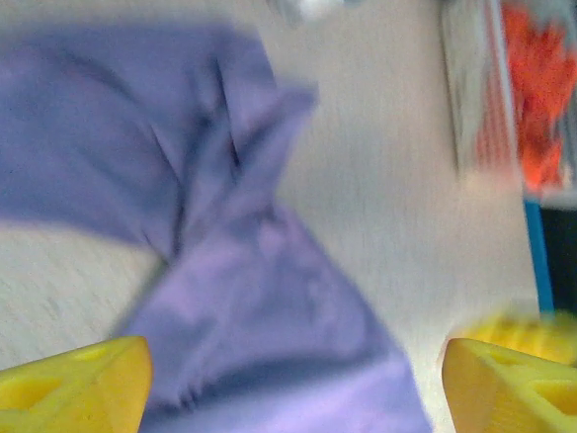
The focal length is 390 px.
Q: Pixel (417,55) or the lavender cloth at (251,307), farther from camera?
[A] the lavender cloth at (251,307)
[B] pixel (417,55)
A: B
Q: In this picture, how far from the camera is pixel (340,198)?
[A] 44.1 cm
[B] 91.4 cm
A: A
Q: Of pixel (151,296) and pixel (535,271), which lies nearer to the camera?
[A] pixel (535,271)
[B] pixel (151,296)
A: B
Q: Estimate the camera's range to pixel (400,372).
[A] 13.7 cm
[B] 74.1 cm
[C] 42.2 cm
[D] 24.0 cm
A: C
